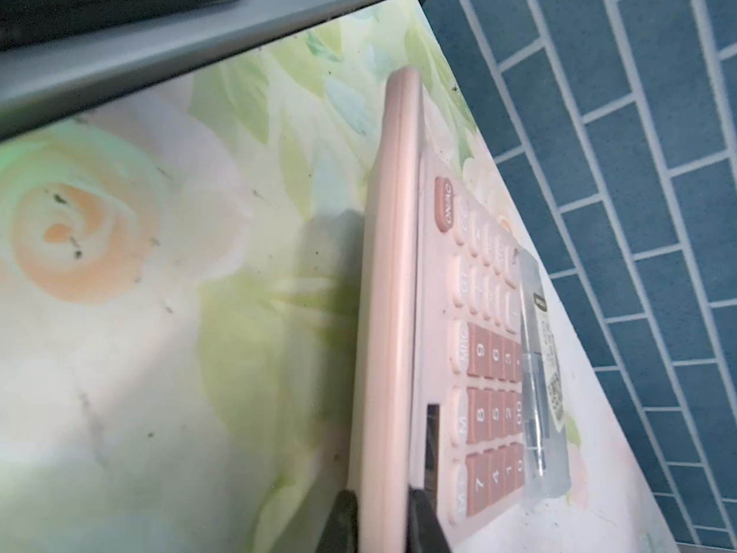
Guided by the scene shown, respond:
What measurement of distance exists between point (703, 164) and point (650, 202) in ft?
0.134

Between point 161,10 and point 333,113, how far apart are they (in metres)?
0.067

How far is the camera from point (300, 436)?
0.116 m

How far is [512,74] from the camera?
310 mm

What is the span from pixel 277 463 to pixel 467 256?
8.7 centimetres

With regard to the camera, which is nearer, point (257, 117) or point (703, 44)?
point (257, 117)

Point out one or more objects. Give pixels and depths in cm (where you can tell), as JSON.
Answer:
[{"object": "pink calculator", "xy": [392, 282]}, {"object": "pen", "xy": [544, 367], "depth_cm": 21.6}]

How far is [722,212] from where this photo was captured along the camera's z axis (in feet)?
0.974

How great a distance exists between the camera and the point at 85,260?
0.088 metres

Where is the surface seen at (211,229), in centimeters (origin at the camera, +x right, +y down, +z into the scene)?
(-4.4, -1.2, 11.2)

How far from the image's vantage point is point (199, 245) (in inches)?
4.27

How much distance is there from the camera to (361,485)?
0.080 meters

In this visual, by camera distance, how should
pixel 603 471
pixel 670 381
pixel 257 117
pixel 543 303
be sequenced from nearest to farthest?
pixel 257 117 → pixel 543 303 → pixel 603 471 → pixel 670 381

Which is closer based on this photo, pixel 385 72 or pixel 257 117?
pixel 257 117

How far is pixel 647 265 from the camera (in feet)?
1.128

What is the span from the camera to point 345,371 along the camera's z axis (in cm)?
13.5

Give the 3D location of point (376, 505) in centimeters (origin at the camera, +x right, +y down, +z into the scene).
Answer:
(0.2, 4.3, 7.8)

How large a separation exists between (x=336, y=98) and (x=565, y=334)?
25.5 centimetres
